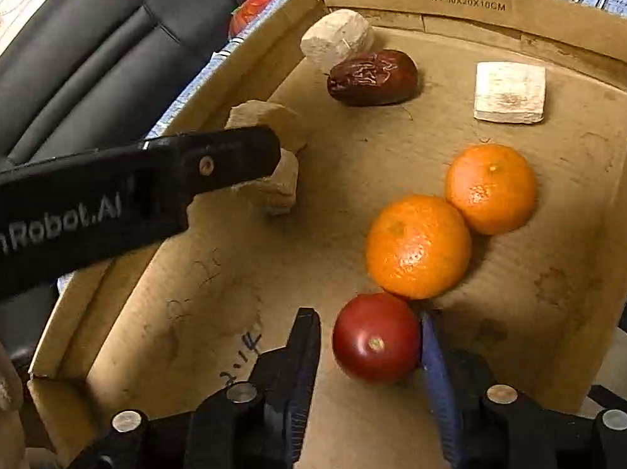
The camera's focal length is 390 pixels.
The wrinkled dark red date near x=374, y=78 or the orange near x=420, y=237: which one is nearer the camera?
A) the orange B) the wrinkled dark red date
A)
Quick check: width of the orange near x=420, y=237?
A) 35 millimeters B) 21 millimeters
A)
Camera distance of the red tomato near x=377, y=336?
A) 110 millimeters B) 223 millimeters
A)
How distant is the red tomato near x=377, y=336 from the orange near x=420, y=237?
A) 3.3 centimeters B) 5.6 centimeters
A)
